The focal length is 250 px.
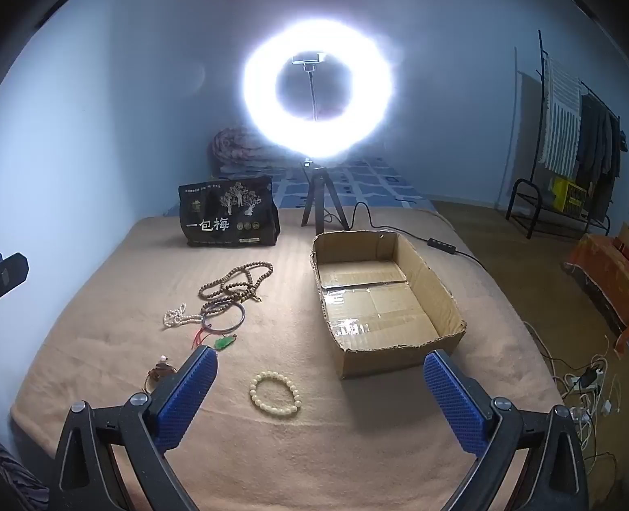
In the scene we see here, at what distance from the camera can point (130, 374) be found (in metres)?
0.265

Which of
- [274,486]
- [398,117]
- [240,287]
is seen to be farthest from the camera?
[398,117]

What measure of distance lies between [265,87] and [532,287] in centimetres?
138.1

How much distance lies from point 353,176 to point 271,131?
721mm

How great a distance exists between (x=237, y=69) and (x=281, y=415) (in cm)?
181.8

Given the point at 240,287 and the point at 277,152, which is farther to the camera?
the point at 277,152

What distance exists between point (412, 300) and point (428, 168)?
168.7cm

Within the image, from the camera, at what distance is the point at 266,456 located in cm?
19.6

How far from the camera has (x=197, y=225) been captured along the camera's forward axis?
55.1 cm

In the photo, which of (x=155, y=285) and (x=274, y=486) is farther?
(x=155, y=285)

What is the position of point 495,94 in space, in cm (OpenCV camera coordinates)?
(142.1, -133.3, 127.9)

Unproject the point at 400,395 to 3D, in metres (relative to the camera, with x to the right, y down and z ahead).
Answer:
(0.104, 0.168, 0.254)

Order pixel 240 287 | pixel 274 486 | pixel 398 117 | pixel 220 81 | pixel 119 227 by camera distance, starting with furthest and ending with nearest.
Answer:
1. pixel 398 117
2. pixel 220 81
3. pixel 119 227
4. pixel 240 287
5. pixel 274 486

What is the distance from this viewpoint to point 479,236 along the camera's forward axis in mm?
1332

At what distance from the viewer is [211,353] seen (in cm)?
9.9

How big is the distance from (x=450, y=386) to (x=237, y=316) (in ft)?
1.147

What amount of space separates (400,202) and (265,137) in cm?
77.1

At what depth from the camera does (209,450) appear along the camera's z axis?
0.194m

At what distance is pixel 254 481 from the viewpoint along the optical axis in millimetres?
169

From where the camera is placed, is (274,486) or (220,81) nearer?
(274,486)

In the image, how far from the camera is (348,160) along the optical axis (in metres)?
1.457

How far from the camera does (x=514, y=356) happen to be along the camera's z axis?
0.275m

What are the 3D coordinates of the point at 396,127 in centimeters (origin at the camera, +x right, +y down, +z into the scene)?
(58.5, -93.8, 156.7)
